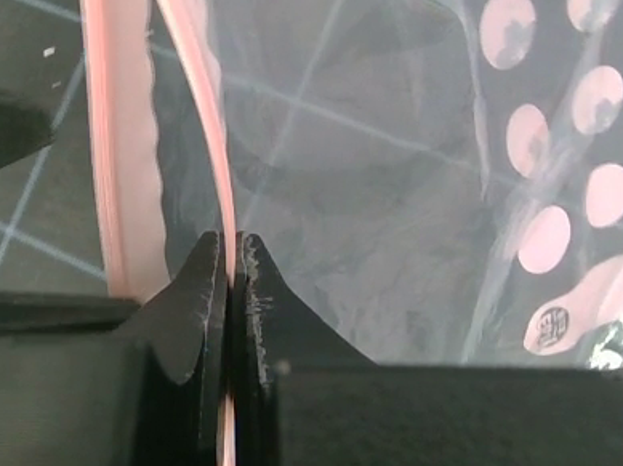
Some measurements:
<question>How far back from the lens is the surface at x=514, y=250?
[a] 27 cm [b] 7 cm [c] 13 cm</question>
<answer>[a] 27 cm</answer>
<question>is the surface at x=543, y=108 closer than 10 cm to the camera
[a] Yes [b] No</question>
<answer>[b] No</answer>
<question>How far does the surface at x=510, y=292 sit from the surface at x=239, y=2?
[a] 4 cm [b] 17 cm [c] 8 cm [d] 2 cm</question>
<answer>[b] 17 cm</answer>
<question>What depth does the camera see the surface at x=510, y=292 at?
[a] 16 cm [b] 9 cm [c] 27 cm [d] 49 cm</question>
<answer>[c] 27 cm</answer>
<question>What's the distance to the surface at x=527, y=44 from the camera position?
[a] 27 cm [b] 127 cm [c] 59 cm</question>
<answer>[a] 27 cm</answer>
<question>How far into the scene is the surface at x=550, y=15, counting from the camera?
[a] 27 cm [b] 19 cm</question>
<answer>[a] 27 cm</answer>
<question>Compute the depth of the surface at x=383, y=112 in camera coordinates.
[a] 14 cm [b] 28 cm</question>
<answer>[b] 28 cm</answer>
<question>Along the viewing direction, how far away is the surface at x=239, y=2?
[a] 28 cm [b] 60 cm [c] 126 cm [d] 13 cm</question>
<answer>[a] 28 cm</answer>
